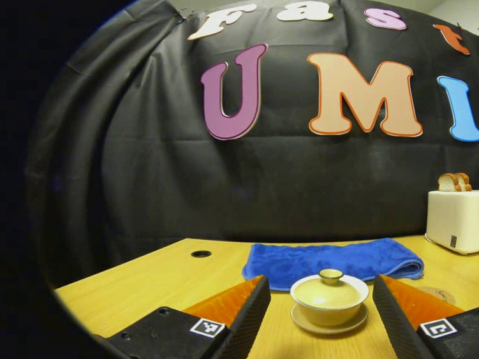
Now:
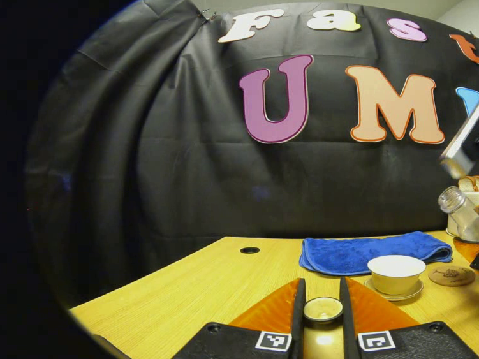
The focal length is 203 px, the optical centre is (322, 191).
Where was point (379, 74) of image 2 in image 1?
[346, 61]
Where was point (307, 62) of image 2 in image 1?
[262, 51]
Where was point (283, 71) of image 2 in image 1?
[239, 62]
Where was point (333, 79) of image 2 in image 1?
[294, 68]
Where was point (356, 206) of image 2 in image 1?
[319, 208]
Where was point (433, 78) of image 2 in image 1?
[410, 65]
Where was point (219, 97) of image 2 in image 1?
[182, 94]
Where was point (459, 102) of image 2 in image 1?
[441, 91]
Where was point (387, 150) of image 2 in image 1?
[354, 144]
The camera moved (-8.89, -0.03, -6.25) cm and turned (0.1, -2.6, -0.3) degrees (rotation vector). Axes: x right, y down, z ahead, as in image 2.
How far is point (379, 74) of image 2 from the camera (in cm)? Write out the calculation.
Match in image 1: (346, 61)
Lens distortion: too large to triangulate
Depth ≈ 54.5 cm
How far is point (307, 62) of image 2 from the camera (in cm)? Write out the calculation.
Match in image 1: (262, 51)
Lens distortion: too large to triangulate
Depth ≈ 45.4 cm
